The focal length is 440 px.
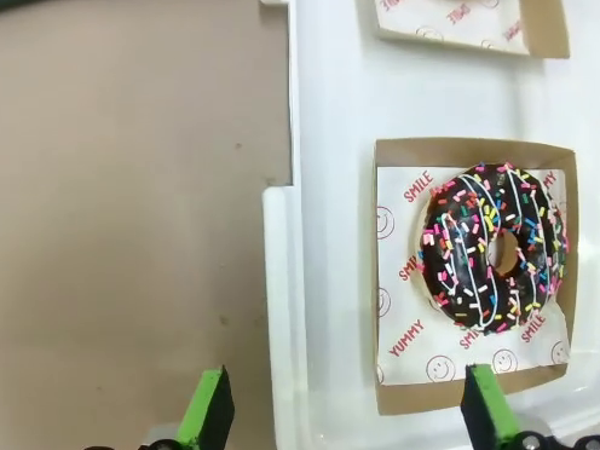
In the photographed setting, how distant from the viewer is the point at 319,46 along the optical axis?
207 mm

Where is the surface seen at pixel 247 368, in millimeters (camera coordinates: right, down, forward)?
(-29, 77, 228)

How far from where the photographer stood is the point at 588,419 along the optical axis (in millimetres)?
213

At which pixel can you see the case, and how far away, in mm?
(329, 246), 207 mm

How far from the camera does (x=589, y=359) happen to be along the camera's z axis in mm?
222

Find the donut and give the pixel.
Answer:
[492, 246]

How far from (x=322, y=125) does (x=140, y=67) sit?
0.353ft

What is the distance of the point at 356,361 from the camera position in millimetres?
208

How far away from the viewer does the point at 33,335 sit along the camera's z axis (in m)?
0.228

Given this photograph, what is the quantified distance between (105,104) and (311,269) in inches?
5.72

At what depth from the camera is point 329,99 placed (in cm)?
20.7

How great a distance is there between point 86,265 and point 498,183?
21.8cm

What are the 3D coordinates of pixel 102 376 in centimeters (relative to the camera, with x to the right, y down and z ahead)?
(-11.7, 8.7, 23.0)

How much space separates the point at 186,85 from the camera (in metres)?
0.224

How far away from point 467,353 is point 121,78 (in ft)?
0.754

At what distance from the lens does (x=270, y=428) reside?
22.7 cm
